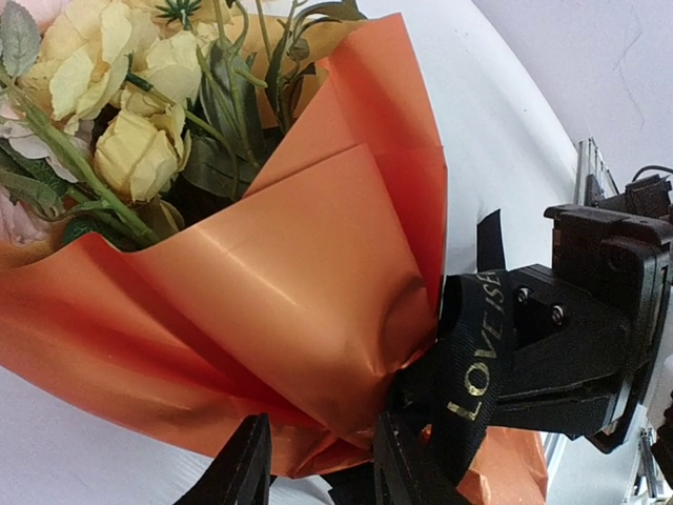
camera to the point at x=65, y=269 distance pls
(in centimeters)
9.9 centimeters, roughly.
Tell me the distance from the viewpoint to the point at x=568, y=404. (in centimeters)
The depth is 9.5 centimeters.
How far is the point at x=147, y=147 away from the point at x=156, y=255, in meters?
Roughly 0.061 meters in a straight line.
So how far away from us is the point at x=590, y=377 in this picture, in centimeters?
Looks like 9.0 centimeters.
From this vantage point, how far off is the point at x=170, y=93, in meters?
Close to 0.130 meters.
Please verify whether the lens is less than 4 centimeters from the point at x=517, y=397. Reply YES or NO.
NO
